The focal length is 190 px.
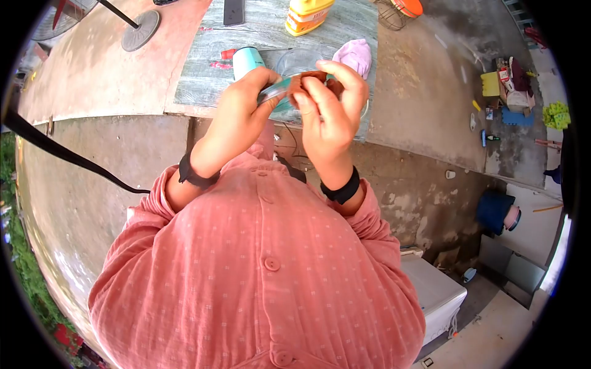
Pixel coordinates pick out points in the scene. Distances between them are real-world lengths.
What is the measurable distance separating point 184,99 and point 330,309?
26.16 inches

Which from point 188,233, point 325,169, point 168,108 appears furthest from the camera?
point 168,108

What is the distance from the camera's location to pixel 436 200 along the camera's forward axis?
161.2cm

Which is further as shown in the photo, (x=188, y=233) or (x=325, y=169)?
(x=325, y=169)

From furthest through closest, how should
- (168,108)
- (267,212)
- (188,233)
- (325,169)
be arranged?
1. (168,108)
2. (325,169)
3. (267,212)
4. (188,233)

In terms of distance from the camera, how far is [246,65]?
1.442ft

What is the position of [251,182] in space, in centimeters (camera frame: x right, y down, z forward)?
(-5.6, 1.6, 28.8)

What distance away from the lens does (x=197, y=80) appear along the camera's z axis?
0.525 m

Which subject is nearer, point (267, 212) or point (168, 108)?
point (267, 212)

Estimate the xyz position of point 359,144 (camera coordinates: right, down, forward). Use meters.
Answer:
(0.557, -0.221, 1.397)

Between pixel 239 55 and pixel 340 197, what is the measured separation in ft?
1.516

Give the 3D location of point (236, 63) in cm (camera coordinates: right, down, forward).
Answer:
(-14.9, -31.5, 46.8)

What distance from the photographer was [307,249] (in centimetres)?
19.0

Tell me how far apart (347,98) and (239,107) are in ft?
0.354

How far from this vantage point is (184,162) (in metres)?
0.216

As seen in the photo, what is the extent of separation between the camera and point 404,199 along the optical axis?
4.822 feet

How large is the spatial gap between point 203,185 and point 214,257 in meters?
0.110

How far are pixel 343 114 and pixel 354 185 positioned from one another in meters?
0.134

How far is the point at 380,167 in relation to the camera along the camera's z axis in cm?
145.0

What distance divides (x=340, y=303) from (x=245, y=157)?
0.390m

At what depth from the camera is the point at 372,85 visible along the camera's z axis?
608 millimetres

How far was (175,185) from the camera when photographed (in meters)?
0.233
